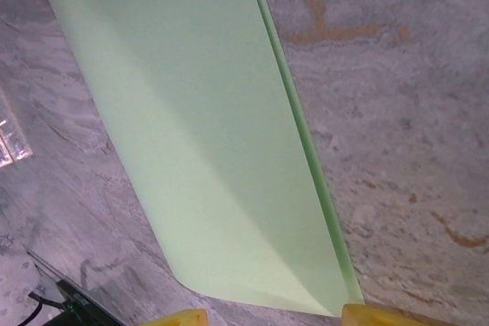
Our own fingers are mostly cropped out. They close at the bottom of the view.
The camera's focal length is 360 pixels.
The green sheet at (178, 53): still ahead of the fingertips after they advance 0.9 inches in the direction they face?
yep

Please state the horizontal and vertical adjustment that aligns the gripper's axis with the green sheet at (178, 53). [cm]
left 2.7 centimeters, up 6.4 centimeters

